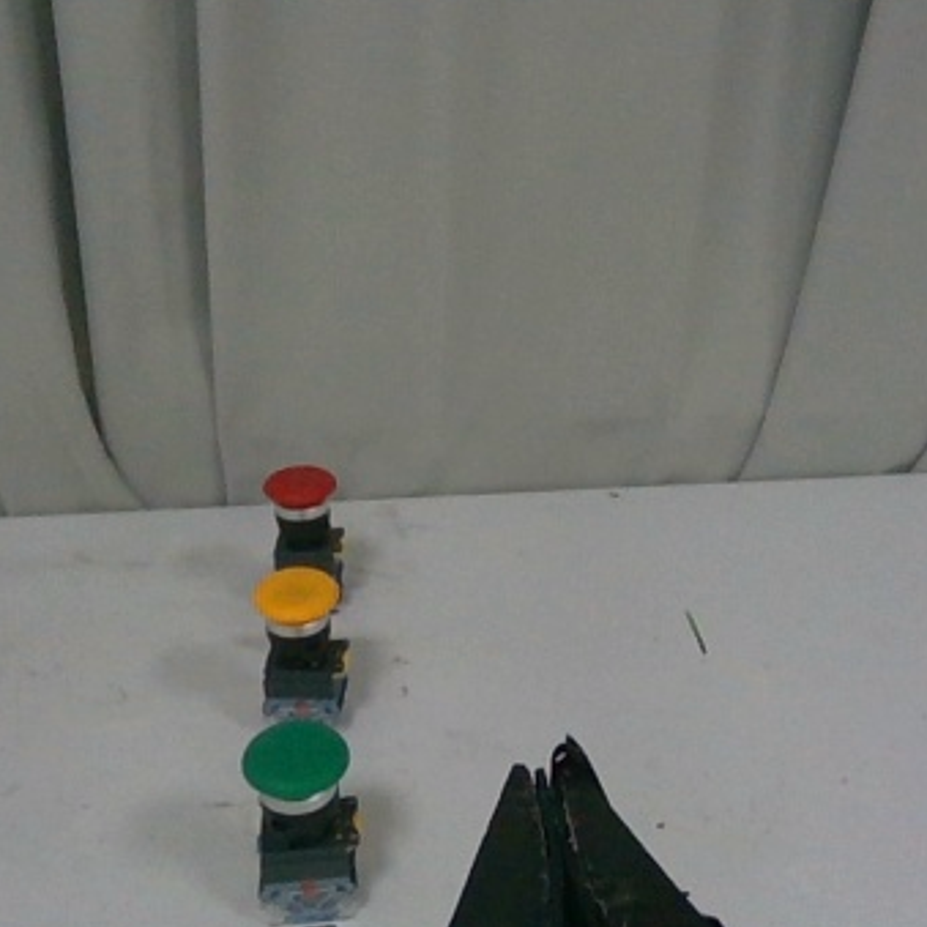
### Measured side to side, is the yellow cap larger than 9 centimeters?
Nope.

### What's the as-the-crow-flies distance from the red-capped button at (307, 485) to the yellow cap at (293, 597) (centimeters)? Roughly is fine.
Approximately 10 centimeters.

